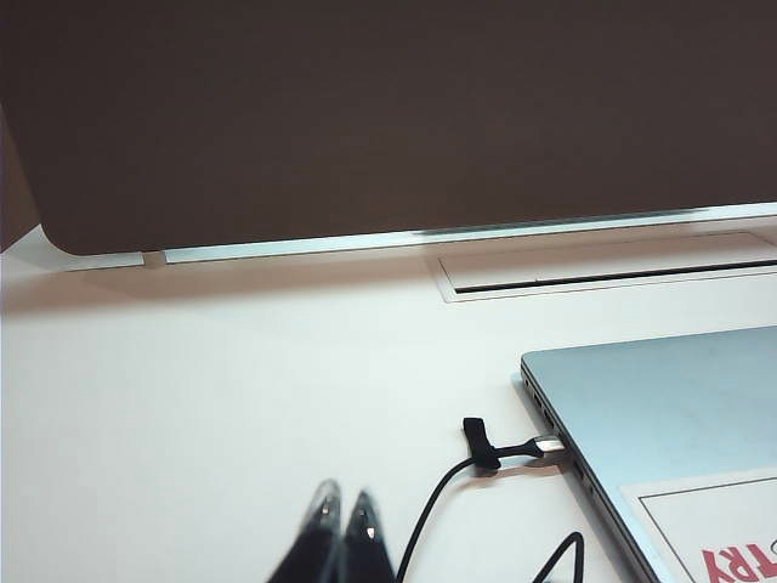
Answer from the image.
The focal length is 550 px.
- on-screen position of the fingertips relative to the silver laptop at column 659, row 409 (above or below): Below.
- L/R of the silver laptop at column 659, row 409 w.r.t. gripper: Right.
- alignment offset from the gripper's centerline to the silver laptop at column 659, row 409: Right: 166 millimetres, down: 146 millimetres.
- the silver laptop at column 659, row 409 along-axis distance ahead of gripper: 198 millimetres.
